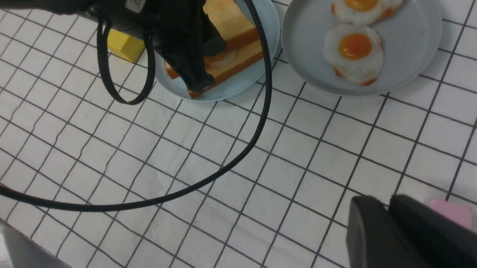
Q: Which is at a greater distance from the camera, the egg at pixel (353, 53) or the pink block?
A: The egg is the more distant one.
Q: What would you say the width of the egg at pixel (353, 53) is?
A: Best guess: 0.075m.
Q: camera to the toast at pixel (242, 53) distance pls
A: Roughly 0.443m.
